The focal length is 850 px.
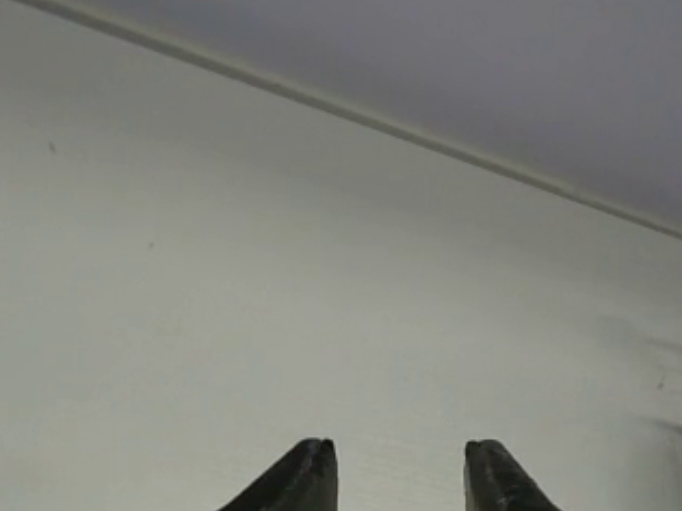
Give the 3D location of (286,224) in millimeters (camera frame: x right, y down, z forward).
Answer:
(-37, -21, 607)

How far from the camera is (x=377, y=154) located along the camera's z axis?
0.710 m

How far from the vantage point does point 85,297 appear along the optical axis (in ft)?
1.634

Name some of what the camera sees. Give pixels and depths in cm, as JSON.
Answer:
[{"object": "bench", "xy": [57, 263], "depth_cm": 50.8}]

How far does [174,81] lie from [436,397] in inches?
12.49

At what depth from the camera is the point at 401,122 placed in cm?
76.9

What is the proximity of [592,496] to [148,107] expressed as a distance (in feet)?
1.358

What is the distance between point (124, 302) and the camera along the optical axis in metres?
0.506

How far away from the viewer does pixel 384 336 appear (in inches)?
22.11

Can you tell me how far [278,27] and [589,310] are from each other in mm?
341

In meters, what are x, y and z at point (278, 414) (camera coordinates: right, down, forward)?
(-0.036, 0.092, 0.487)

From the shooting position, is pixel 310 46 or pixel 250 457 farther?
pixel 310 46

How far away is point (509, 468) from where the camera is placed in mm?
118

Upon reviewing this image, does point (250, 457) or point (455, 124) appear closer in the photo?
point (250, 457)

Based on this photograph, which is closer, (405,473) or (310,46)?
(405,473)

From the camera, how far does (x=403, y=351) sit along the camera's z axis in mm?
559

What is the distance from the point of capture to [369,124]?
0.748 m

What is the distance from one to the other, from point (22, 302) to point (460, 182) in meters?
0.379
